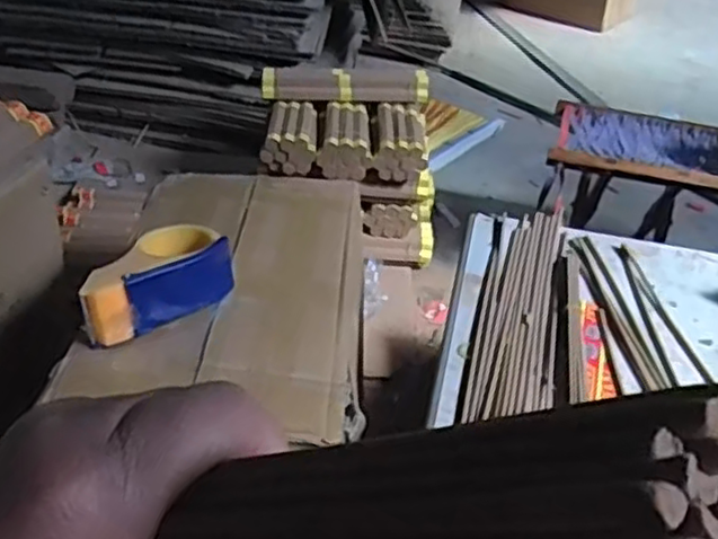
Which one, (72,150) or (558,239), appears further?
(72,150)

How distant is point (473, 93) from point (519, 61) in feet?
0.940

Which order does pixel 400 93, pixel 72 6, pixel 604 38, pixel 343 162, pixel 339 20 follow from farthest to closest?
pixel 604 38
pixel 339 20
pixel 72 6
pixel 400 93
pixel 343 162

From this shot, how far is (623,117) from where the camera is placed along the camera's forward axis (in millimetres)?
1401

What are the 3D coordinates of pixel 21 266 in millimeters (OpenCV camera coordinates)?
(-398, -3, 887)

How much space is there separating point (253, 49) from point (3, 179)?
0.896 metres

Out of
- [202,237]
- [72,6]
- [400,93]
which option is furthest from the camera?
[72,6]

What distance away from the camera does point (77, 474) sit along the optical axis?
0.496 feet

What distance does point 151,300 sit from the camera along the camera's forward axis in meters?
0.688

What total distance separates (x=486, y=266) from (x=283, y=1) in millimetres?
1071

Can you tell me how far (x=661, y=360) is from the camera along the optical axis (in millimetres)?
671

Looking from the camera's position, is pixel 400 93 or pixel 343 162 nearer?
pixel 343 162

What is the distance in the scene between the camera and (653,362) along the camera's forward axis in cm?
66.2

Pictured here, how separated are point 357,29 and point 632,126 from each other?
0.981 meters

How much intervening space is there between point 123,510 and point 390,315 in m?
1.173

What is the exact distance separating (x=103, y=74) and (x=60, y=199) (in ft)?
1.097

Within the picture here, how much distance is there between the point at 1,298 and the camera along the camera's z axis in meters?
0.861

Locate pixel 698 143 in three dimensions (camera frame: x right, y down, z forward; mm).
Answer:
(612, -227, 1368)

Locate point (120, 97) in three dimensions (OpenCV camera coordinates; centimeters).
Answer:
(-55.2, -39.7, 173.8)

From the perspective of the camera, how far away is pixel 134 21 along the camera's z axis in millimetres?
1612

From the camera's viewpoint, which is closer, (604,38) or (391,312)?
(391,312)

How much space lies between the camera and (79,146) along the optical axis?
5.752 feet

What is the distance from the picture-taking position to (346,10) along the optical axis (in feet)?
6.908
